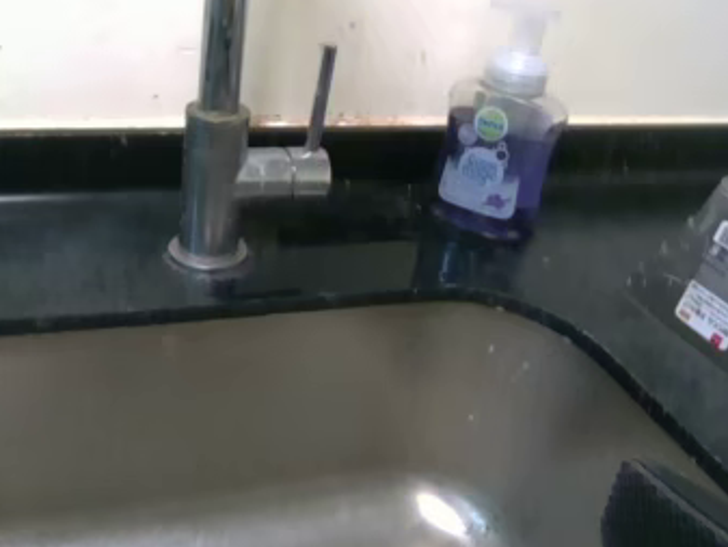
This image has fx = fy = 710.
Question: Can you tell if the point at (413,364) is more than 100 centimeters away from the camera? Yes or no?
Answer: No

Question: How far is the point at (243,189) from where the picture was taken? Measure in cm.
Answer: ~41.7 centimeters

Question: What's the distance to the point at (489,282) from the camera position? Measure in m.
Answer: ~0.479 meters

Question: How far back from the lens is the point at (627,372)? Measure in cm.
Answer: ~41.8 centimeters

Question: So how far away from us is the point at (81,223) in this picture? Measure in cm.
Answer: ~45.0 centimeters

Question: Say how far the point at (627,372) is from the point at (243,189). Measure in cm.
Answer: ~24.0 centimeters

